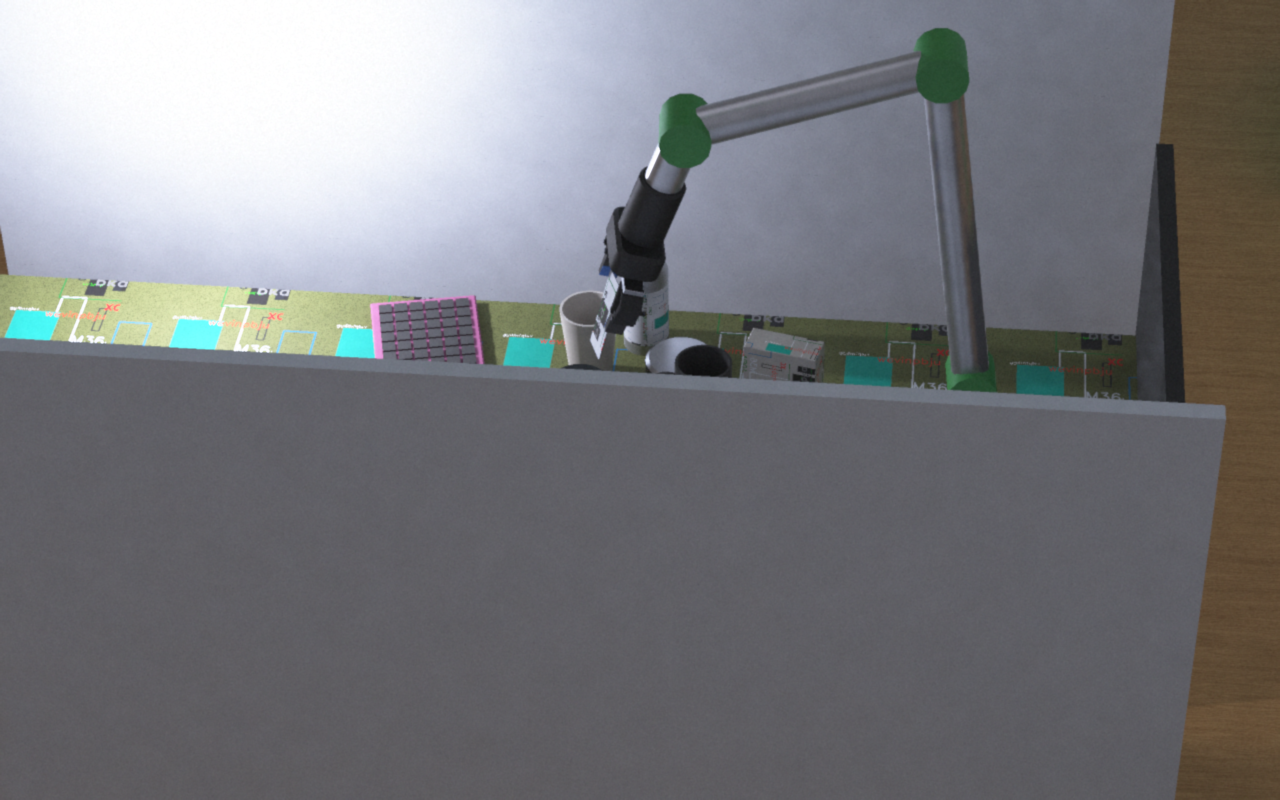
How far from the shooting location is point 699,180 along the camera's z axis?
4.022 meters

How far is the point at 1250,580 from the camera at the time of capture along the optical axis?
15.623ft

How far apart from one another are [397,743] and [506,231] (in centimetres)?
104.6

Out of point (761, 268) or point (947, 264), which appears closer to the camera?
point (947, 264)

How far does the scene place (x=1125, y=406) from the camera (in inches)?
112.98

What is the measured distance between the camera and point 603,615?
3088 millimetres

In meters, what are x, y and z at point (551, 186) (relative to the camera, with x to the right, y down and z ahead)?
(-0.114, -0.274, 4.053)

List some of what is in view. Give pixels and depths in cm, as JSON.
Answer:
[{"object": "card", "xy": [604, 314], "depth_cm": 341.8}]

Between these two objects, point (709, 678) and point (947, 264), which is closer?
point (709, 678)

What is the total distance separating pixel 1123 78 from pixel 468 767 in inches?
49.23

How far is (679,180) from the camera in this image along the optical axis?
3.263 m

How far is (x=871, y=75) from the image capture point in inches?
125.69

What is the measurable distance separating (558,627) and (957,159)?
2.100 ft

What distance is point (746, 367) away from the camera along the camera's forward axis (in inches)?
140.98

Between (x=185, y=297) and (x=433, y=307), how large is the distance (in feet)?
1.036

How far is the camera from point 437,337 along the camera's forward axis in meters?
3.828

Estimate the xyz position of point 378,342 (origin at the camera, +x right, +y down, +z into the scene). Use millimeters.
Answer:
(-317, -70, 3824)

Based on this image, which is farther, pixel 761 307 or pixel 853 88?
pixel 761 307
